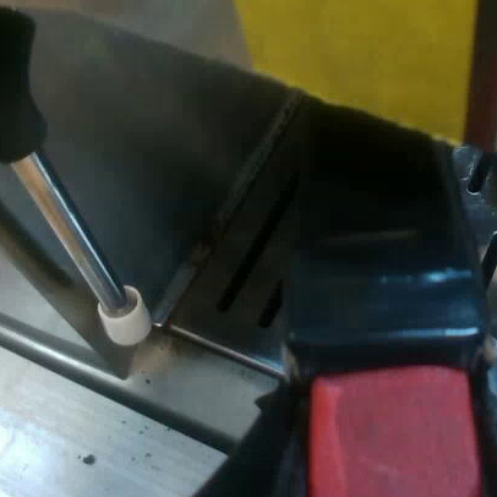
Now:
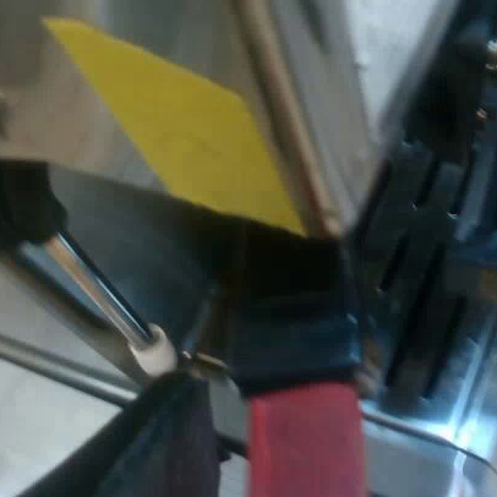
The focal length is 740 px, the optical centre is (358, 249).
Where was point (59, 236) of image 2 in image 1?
[33, 156]
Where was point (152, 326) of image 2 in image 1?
[126, 285]
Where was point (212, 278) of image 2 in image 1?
[193, 239]
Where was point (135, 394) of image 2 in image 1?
[93, 366]
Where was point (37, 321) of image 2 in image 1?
out of view
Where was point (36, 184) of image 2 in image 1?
[14, 81]
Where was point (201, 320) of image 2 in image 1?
[177, 286]
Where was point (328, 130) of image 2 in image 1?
out of view
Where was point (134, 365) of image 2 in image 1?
[98, 331]
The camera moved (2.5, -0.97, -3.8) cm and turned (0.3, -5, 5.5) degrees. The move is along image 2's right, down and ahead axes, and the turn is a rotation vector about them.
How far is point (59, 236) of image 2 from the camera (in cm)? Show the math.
Match in image 1: (33, 156)
Lens distortion: small
With the camera's turn undone = (33, 156) rotated by (-0.3, 5, -5.5) degrees = (101, 190)
Disparity in y = 190 - 236 = -46 px
Pixels from centre = 190 - 249 = -59 px
Depth = (focal length * move down - pixels from centre * move ahead) / disparity = (740 * (-0.97) - (-59) * (-3.8)) / (-46) = (-717.8 - 224.2) / (-46) = -942 / (-46) = 20.5 cm
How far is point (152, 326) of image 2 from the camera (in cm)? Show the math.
Match in image 1: (126, 285)
Lens distortion: small
With the camera's turn undone = (126, 285) rotated by (-0.3, 5, -5.5) degrees = (200, 307)
Disparity in x = 200 - 152 = 48 px
Pixels from centre = 200 - 358 = -158 px
Depth = (focal length * move right - pixels from centre * move ahead) / disparity = (740 * 2.5 - (-158) * (-3.8)) / 48 = (1850 - 600.4) / 48 = 1249.6 / 48 = 26.0 cm
